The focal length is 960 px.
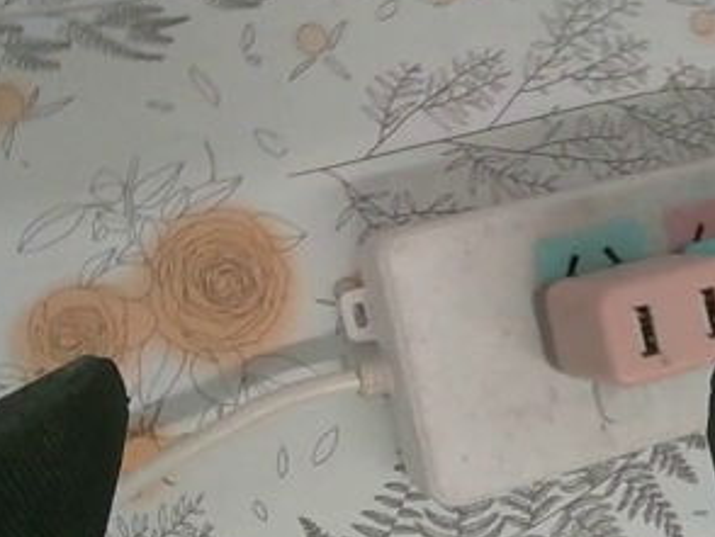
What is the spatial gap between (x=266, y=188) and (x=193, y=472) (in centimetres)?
8.5

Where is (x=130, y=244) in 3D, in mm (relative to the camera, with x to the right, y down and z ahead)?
(-64, -7, 275)

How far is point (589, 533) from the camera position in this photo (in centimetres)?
30.1

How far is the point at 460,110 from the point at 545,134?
2.9 centimetres

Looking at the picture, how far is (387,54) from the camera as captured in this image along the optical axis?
291 mm

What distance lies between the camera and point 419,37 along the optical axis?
29.3 cm

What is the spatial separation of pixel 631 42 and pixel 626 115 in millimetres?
24

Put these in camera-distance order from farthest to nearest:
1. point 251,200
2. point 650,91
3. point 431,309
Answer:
point 650,91
point 251,200
point 431,309

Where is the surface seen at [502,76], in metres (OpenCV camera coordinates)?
(0.046, -0.061, 0.299)

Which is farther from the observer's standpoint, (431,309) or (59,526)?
(431,309)

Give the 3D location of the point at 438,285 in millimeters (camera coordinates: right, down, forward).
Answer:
(23, 5, 261)

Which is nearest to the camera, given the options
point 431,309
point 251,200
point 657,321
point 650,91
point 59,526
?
point 59,526

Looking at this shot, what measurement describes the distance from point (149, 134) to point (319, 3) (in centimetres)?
6.5

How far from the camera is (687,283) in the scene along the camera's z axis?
226 mm

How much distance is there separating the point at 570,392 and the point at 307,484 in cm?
8.2

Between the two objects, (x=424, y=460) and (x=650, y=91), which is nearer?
(x=424, y=460)

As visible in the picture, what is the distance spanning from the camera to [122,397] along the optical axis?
0.152 metres

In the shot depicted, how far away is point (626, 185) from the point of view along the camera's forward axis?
0.273m

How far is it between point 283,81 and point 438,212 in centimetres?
6.2

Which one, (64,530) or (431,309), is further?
(431,309)

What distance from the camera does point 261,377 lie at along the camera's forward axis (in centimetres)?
28.2

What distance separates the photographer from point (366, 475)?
0.287 m

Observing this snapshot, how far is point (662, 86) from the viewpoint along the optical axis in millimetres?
310
